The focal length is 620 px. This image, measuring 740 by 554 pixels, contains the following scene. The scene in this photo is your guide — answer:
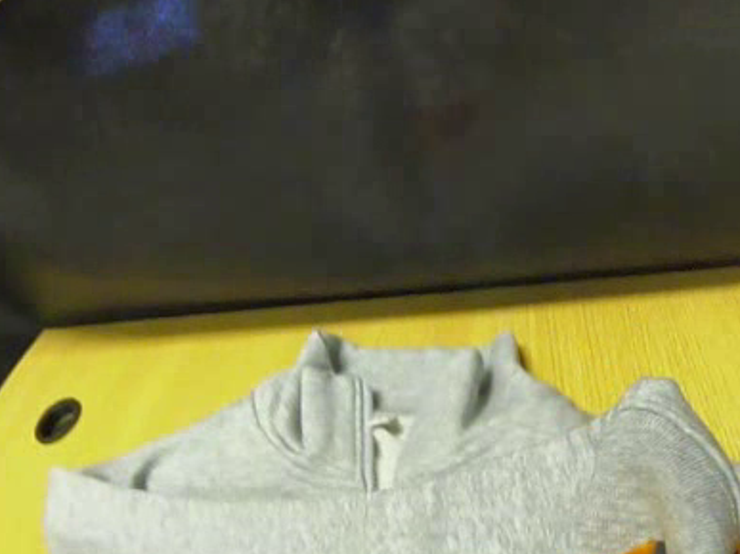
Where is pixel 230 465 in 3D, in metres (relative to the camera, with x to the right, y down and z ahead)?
(-0.088, 0.109, 0.326)

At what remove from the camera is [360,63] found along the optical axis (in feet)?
1.175

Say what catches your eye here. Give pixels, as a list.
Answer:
- sleeve [675,482]

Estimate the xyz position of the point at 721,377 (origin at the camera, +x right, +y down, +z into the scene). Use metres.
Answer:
(0.187, 0.064, 0.287)

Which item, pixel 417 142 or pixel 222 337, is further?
pixel 222 337

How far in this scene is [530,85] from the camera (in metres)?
0.348

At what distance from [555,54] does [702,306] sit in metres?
0.205

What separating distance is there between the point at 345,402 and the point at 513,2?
0.271m

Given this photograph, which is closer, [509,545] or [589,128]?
[509,545]

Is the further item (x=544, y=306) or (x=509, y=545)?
(x=544, y=306)

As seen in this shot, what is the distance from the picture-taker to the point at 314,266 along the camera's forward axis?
436mm

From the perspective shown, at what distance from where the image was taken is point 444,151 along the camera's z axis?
0.380 metres

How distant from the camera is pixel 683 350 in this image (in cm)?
31.6

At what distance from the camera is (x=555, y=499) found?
240 millimetres

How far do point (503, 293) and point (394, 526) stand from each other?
0.215 metres

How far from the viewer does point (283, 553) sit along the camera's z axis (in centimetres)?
26.8

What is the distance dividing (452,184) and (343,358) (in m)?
0.142

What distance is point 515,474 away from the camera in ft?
0.854
